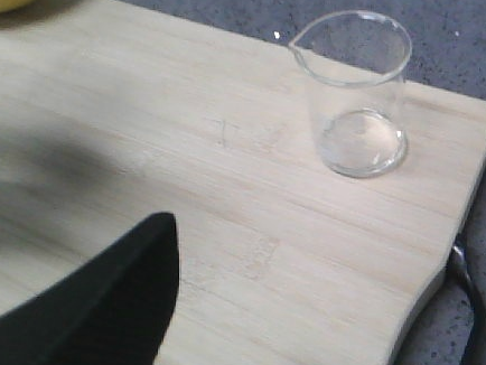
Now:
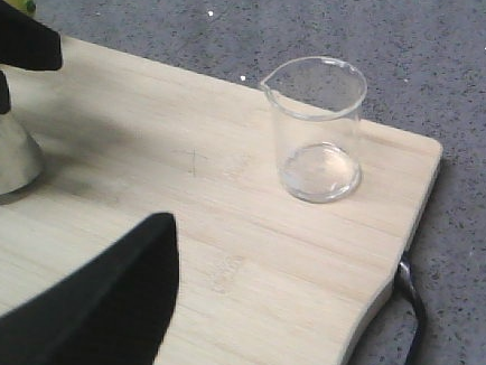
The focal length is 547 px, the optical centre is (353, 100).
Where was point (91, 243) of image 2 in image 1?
[115, 223]
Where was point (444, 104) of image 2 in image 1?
out of view
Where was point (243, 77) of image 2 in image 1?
[277, 34]
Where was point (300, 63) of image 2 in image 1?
[336, 19]
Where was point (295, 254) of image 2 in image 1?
[334, 237]
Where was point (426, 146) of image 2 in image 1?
[481, 111]
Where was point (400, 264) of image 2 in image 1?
[453, 249]
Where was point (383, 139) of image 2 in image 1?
[432, 103]
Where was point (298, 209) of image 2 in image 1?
[337, 185]
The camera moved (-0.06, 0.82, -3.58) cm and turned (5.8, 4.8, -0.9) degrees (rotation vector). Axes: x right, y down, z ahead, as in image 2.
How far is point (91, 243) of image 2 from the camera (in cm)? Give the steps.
Same point in image 1: (115, 223)
Lens distortion: small
Corrected for the turn = (115, 223) rotated by (-5.8, -4.8, 0.9) degrees = (48, 285)
Disparity in x = 48 − 91 = -43 px
Pixels from centre = 48 − 353 = -305 px
Depth = (focal length × move right − pixels from centre × move ahead) / disparity = (547 × (-0.06) − (-305) × (-3.58)) / (-43) = (-32.82 − 1091.9) / (-43) = -1124.72 / (-43) = 26.2 cm
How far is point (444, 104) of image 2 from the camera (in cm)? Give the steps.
Same point in image 1: out of view, so can't triangulate
Depth ≈ 38.4 cm
